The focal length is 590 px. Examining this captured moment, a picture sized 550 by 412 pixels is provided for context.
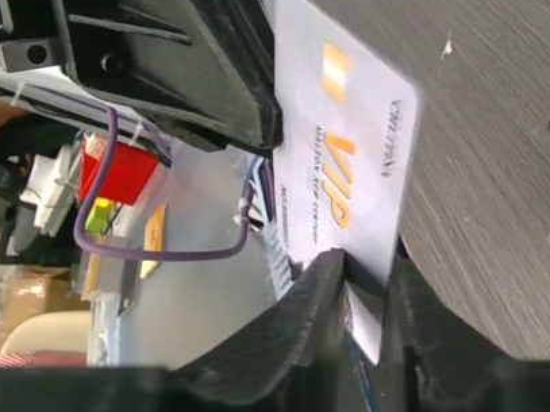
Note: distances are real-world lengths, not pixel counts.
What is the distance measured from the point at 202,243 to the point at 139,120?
26.2 cm

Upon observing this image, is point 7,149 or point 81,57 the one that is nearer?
point 81,57

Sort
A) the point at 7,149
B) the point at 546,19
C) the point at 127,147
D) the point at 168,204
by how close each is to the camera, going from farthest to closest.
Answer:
the point at 7,149 → the point at 127,147 → the point at 168,204 → the point at 546,19

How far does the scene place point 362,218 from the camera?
0.128m

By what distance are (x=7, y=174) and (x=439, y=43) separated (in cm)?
126.9

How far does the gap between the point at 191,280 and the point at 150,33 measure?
1.649 ft

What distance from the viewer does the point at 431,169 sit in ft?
1.190

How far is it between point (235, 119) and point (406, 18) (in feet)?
1.059

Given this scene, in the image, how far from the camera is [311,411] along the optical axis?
93 millimetres

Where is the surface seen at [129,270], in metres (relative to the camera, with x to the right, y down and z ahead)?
(-0.196, 0.089, 0.853)

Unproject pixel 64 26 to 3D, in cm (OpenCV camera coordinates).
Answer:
(-6.3, -5.5, 19.0)

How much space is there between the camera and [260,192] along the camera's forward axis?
22.30 inches

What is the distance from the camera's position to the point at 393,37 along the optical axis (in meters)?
0.446

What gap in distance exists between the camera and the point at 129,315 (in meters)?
0.804

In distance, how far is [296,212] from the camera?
0.159 m

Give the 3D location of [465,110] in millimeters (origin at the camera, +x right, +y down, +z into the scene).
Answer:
(119, -60, 349)

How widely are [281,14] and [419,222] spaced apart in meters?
0.244

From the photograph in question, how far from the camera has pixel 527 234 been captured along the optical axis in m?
0.282

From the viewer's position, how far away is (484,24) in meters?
0.356

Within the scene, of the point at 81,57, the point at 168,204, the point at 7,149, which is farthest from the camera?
the point at 7,149

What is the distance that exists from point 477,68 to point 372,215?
10.41 inches

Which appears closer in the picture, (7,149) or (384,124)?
(384,124)

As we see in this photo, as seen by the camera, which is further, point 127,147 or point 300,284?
point 127,147
